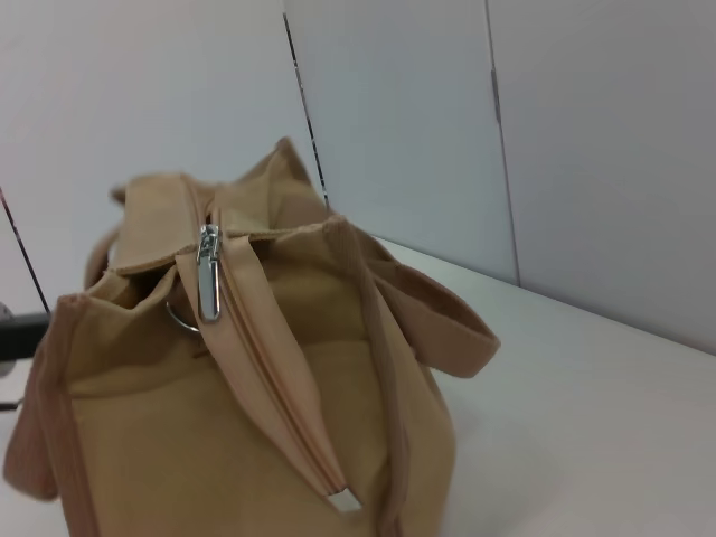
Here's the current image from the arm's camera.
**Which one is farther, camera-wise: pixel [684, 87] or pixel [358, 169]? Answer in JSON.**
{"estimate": "pixel [358, 169]"}

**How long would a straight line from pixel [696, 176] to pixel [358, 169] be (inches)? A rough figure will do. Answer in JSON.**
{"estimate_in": 18}

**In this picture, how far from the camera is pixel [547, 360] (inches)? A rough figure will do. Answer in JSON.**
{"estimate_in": 23}

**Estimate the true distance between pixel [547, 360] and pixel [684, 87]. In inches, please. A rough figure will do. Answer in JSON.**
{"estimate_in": 9}

